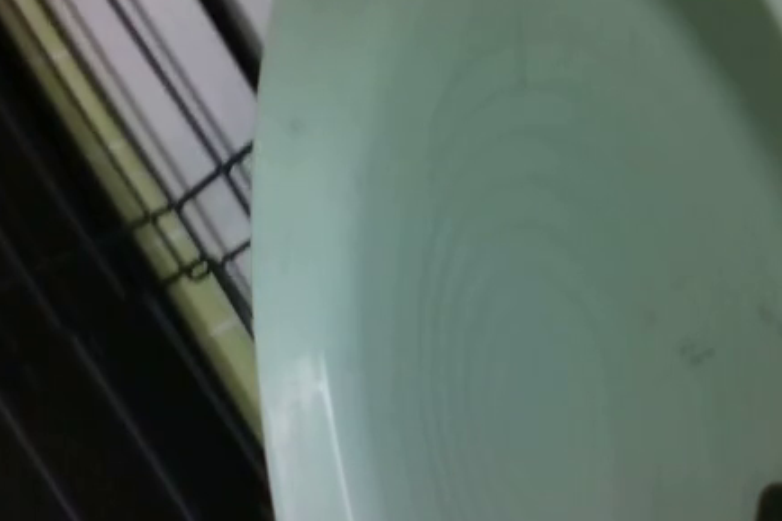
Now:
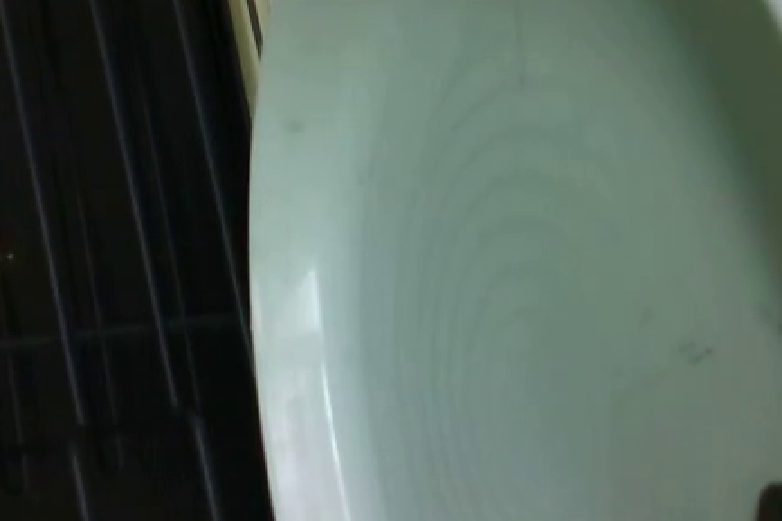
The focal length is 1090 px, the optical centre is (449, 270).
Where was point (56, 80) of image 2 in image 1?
out of view
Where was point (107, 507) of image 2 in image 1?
[37, 421]
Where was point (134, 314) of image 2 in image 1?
[2, 269]
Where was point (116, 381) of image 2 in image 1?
[7, 325]
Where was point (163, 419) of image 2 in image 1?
[57, 342]
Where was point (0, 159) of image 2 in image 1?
out of view
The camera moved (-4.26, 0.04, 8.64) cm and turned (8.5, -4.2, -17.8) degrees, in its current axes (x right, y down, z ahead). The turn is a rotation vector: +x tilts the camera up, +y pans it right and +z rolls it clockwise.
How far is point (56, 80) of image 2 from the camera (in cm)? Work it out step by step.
Same point in image 1: out of view, so can't triangulate
Depth ≈ 36.2 cm
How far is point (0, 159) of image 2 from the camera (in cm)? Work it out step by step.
Same point in image 1: out of view, so can't triangulate
Depth ≈ 34.5 cm
